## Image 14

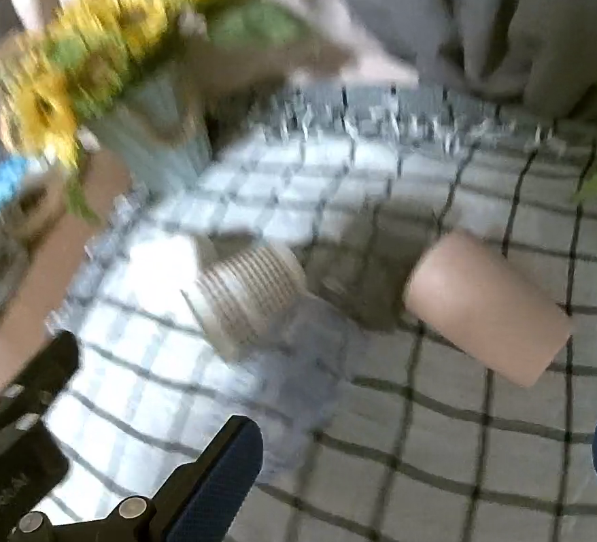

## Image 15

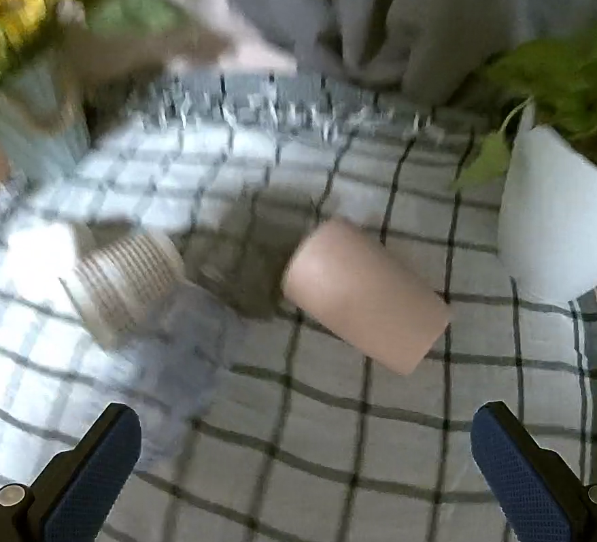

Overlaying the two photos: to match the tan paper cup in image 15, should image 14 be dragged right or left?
Left
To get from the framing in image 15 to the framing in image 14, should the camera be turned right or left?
Left
